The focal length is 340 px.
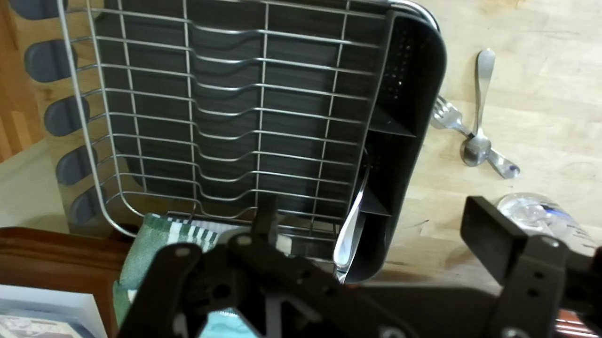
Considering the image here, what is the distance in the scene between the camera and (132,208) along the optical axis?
473 millimetres

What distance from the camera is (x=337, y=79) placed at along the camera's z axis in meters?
0.406

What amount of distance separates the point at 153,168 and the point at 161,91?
0.117 m

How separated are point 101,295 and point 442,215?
507 millimetres

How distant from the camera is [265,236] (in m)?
0.124

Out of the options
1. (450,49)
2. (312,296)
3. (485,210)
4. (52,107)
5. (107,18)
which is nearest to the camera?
(312,296)

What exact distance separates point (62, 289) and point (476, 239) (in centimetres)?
51.9

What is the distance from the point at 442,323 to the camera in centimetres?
8.2

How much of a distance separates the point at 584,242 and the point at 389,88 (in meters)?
0.385

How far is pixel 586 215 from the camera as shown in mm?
531

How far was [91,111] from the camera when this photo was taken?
0.409m

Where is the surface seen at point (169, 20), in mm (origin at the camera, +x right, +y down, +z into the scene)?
(-147, -165, 380)

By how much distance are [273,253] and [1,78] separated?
6.625 feet

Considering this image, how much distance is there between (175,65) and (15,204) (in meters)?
0.591

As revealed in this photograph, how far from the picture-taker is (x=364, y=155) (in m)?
0.399

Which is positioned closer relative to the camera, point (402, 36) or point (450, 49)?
point (402, 36)

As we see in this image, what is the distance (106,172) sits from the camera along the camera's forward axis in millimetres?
446

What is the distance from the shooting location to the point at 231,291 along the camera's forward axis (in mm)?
115

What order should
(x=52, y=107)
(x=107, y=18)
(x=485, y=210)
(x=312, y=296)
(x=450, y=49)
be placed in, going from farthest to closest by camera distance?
(x=450, y=49) > (x=107, y=18) > (x=52, y=107) > (x=485, y=210) > (x=312, y=296)

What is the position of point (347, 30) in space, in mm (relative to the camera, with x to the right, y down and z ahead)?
(48, -155, 380)

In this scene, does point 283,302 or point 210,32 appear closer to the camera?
point 283,302

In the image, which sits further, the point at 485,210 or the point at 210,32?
the point at 210,32

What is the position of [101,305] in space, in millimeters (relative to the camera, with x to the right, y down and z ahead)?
(-273, 184, 469)
